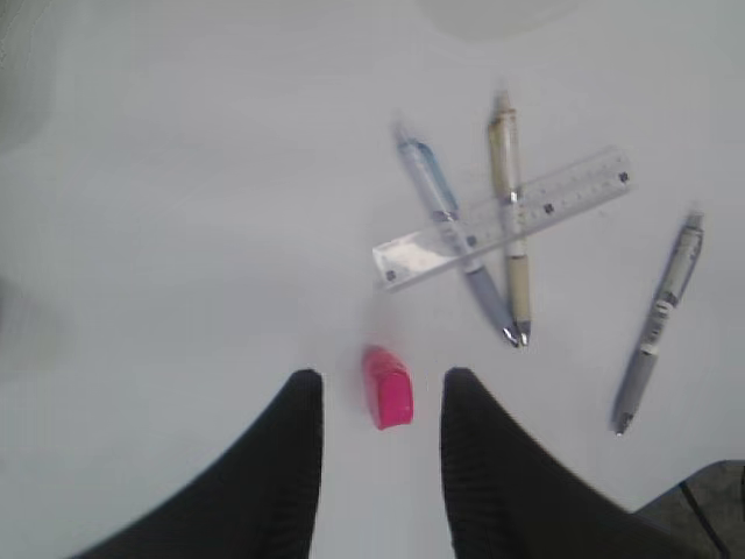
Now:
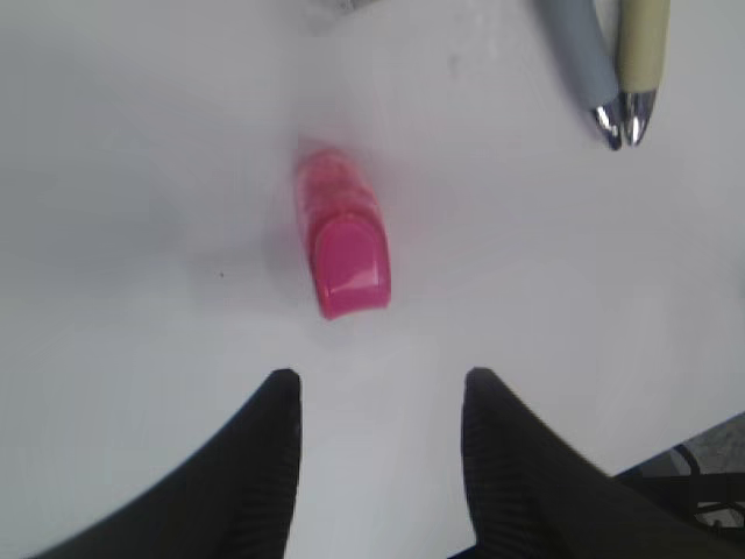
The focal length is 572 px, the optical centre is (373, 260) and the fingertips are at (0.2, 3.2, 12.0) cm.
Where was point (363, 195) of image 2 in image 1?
[400, 365]
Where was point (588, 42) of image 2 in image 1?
[495, 301]
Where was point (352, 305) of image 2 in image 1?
[395, 420]
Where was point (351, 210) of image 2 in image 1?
[396, 371]
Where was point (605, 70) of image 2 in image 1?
[505, 312]
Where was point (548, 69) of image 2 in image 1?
[479, 312]
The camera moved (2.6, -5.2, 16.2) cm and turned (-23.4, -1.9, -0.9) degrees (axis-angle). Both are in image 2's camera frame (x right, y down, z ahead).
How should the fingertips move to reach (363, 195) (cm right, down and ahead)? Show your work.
Same point in image 1: (400, 365)
Lens distortion: small
Corrected for the turn = (400, 365) rotated by (23.4, 1.9, 0.9) degrees = (420, 128)
Parallax in y = 128 - 195 = -67 px
Pixels from centre = 128 - 260 = -132 px
Depth = (focal length * move down - pixels from centre * move ahead) / parallax = (572 * (-5.2) - (-132) * 16.2) / (-67) = (-2974.4 - (-2138.4)) / (-67) = -836 / (-67) = 12.5 cm
Right of the camera = (x - centre x) * depth / focal length = (363 - 373) * 12.5 / 572 = -0.2 cm
Down from the camera = (y - centre y) * depth / focal length = (195 - 260) * 12.5 / 572 = -1.4 cm
Offset = (right, down, depth) - fingertips = (-0.2, -1.4, 12.5) - (0.2, 3.2, 12.0) = (-0.4, -4.6, 0.5) cm
Would the fingertips close on that exact spot? no
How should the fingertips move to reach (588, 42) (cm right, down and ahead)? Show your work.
Same point in image 1: (495, 301)
Lens distortion: small
Corrected for the turn = (495, 301) rotated by (23.4, 1.9, 0.9) degrees = (524, 61)
Parallax in x = 524 - 588 = -64 px
Pixels from centre = 524 - 373 = 151 px
Depth = (focal length * move right - pixels from centre * move ahead) / parallax = (572 * 2.6 - 151 * 16.2) / (-64) = (1487.2 - 2446.2) / (-64) = -959 / (-64) = 15.0 cm
Right of the camera = (x - centre x) * depth / focal length = (588 - 373) * 15.0 / 572 = 5.6 cm
Down from the camera = (y - centre y) * depth / focal length = (42 - 260) * 15.0 / 572 = -5.7 cm
Offset = (right, down, depth) - fingertips = (5.6, -5.7, 15.0) - (0.2, 3.2, 12.0) = (5.4, -8.9, 3.0) cm
Would the fingertips close on that exact spot? no
